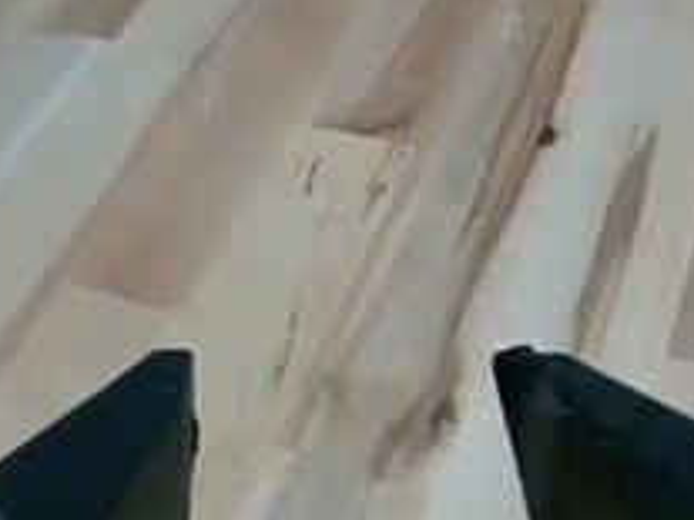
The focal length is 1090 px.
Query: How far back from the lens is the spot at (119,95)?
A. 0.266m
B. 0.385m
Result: B
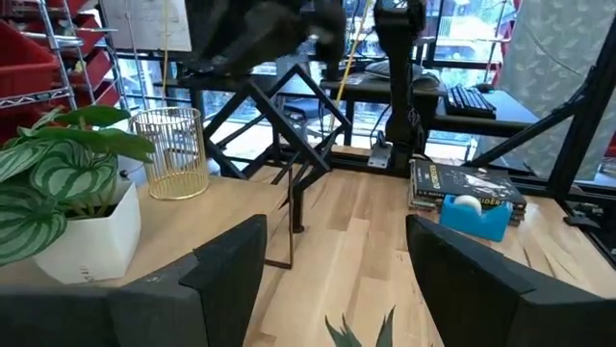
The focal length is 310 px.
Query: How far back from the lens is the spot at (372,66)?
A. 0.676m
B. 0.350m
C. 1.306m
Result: C
